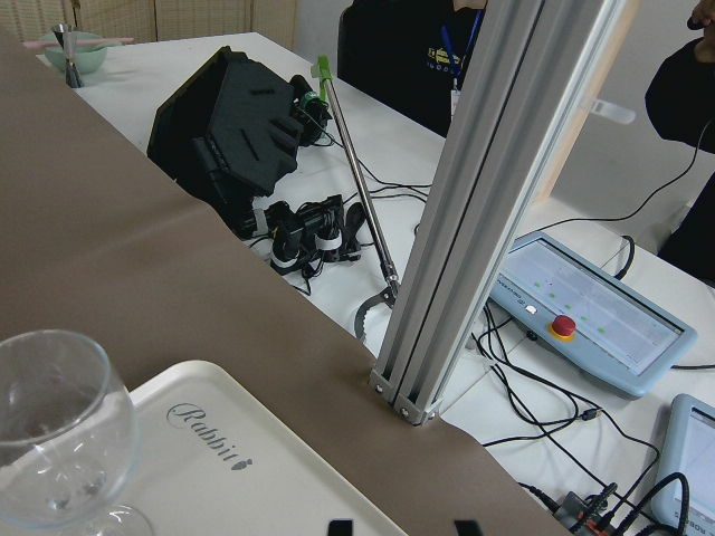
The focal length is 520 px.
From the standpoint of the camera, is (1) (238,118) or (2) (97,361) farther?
(1) (238,118)

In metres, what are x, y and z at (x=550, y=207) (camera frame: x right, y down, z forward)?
(0.396, -0.123, 1.069)

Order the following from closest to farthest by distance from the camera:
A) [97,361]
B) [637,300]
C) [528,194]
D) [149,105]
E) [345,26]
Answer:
[97,361] → [528,194] → [637,300] → [149,105] → [345,26]

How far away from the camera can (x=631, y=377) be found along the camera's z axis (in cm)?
68.1

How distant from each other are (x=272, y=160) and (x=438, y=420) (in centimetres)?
49.0

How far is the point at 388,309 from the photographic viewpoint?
739mm

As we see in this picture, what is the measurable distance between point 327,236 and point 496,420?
32.3cm

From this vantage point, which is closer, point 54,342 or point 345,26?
point 54,342

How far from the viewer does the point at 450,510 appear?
1.397ft

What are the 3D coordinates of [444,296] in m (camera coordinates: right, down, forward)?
(0.065, 0.023, 0.397)

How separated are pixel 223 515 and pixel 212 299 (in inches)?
9.16

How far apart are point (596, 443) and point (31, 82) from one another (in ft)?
3.317

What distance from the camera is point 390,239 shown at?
0.880 m

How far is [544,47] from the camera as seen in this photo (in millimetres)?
281

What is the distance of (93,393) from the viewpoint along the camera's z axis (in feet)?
0.840

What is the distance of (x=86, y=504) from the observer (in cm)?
24.9

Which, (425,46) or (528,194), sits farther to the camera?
(425,46)

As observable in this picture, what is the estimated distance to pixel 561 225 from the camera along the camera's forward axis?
3.330ft

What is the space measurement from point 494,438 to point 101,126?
2.342ft

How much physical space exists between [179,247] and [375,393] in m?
0.294

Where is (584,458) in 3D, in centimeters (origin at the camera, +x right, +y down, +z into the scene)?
(26.9, 22.9, 61.4)

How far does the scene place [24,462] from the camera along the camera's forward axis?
0.717 ft

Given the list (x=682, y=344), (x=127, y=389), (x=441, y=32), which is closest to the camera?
(x=127, y=389)
